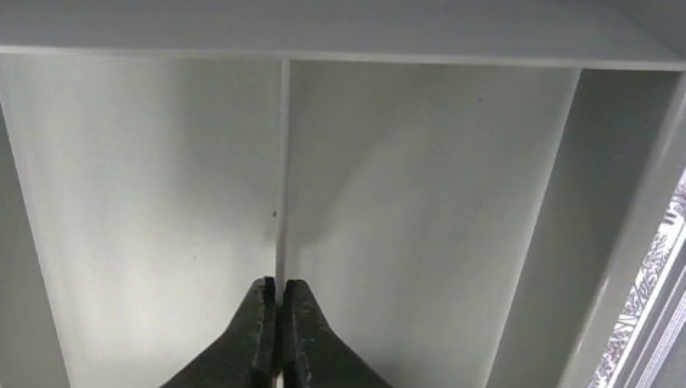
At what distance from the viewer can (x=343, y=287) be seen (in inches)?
7.06

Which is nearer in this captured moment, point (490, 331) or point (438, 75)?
point (438, 75)

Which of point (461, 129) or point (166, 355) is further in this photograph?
point (166, 355)

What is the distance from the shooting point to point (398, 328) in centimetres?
18.9

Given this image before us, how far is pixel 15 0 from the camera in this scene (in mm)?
124

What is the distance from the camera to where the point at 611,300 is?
14.5 centimetres

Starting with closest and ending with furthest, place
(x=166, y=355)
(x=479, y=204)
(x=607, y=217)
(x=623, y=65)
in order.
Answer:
(x=623, y=65) < (x=607, y=217) < (x=479, y=204) < (x=166, y=355)

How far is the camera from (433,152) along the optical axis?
159 millimetres

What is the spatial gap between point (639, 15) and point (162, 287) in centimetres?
13.4

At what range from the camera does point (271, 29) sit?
11.9 centimetres

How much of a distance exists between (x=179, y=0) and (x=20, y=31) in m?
0.034

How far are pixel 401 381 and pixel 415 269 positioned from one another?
46 mm

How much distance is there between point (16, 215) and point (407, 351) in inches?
4.71

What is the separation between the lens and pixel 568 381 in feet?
0.519

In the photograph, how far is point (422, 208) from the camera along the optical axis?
0.547 feet

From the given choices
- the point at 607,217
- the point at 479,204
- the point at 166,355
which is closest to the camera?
the point at 607,217

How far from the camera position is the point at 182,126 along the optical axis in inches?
5.88

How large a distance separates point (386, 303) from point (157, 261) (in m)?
0.067

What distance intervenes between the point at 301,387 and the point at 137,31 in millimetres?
72

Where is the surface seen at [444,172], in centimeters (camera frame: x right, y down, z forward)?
(2.5, -0.5, 16.2)

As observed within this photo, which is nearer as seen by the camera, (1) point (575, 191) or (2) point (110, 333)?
(1) point (575, 191)

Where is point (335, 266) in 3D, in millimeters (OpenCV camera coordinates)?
(-3, 20, 175)

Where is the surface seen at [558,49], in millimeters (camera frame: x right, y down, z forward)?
(39, -26, 119)
